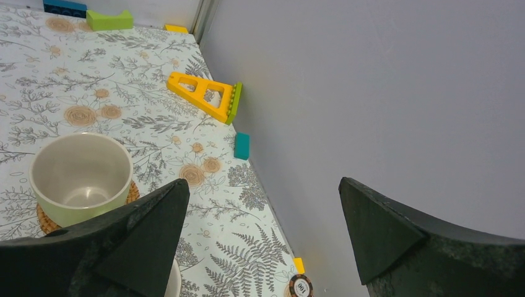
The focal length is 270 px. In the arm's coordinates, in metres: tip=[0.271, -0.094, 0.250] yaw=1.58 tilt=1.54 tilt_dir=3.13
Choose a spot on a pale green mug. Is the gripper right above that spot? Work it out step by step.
Pale green mug: at (81, 169)
Going straight down, the gripper lands at: (173, 278)
Offset right in the image ≈ -0.130 m
Offset up in the image ≈ 0.085 m
Image right, in the arm's axes = (cos(yaw), sin(yaw)) = (cos(1.58), sin(1.58)) = (-0.009, 1.000)
Image up, in the arm's axes = (-sin(yaw), cos(yaw)) = (-1.000, -0.009)
Move = offset right × image right + offset up × image up = -0.130 × (-0.009, 1.000) + 0.085 × (-1.000, -0.009) = (-0.084, -0.131) m
New position = tip + move = (0.271, -0.094) + (-0.084, -0.131) = (0.187, -0.225) m
Distance to move = √((-0.084)² + (-0.131)²) = 0.156 m
Lined up (within 0.02 m)? 0.156 ≥ 0.02, so no
